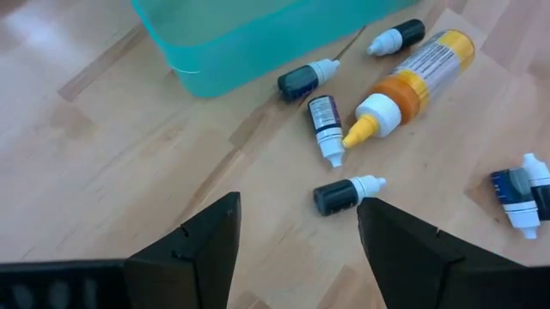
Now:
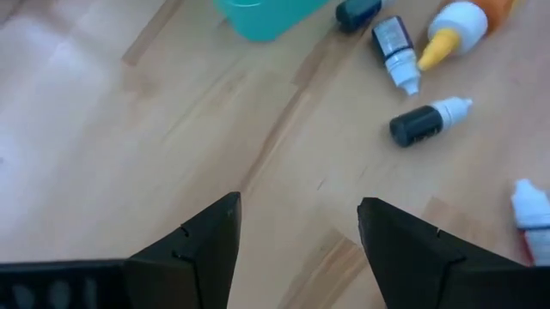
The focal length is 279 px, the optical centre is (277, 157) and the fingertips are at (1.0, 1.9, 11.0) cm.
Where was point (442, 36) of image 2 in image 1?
[365, 120]
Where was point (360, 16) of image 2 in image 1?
[297, 91]
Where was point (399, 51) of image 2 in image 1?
[328, 128]
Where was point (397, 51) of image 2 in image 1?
[326, 127]
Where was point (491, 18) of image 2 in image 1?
[405, 113]
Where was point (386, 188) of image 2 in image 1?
[305, 251]
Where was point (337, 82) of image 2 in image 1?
[272, 145]
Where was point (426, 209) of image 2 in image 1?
[338, 276]
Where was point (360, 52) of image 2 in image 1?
[296, 121]
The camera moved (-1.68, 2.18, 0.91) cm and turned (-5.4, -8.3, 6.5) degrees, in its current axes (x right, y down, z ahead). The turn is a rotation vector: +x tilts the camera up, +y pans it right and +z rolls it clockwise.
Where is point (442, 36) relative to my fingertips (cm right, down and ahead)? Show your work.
Same point in image 1: (365, 120)
Lens distortion: small
Without the rotation = (365, 120) rotated by (5.4, 8.3, -6.5) degrees = (407, 77)
Disparity in y = 77 - 36 = 41 px
Pixels from centre = 77 - 157 = -80 px
Depth = (focal length * move down - pixels from centre * move ahead) / disparity = (279 * 2.18 - (-80) * 0.91) / 41 = (608.22 - (-72.8)) / 41 = 681.02 / 41 = 16.6 cm
Right of the camera: about 10.0 cm
Down from the camera: about -7.3 cm
From the fingertips = (right, down, depth) - fingertips = (10.0, -7.3, 16.6) - (1.0, 1.9, 11.0) = (9.0, -9.2, 5.6) cm
Is that point where the fingertips would close? no
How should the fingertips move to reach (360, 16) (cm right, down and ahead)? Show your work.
Same point in image 1: (297, 91)
Lens distortion: small
Without the rotation = (297, 91) rotated by (5.4, 8.3, -6.5) degrees = (330, 57)
Disparity in y = 57 - 16 = 41 px
Pixels from centre = 57 - 157 = -100 px
Depth = (focal length * move down - pixels from centre * move ahead) / disparity = (279 * 2.18 - (-100) * 0.91) / 41 = (608.22 - (-91)) / 41 = 699.22 / 41 = 17.1 cm
Right of the camera = (x - centre x) * depth / focal length = (360 - 277) * 17.1 / 279 = 5.1 cm
Down from the camera = (y - centre y) * depth / focal length = (16 - 157) * 17.1 / 279 = -8.6 cm
From the fingertips = (right, down, depth) - fingertips = (5.1, -8.6, 17.1) - (1.0, 1.9, 11.0) = (4.1, -10.5, 6.1) cm
Is that point where the fingertips would close? no
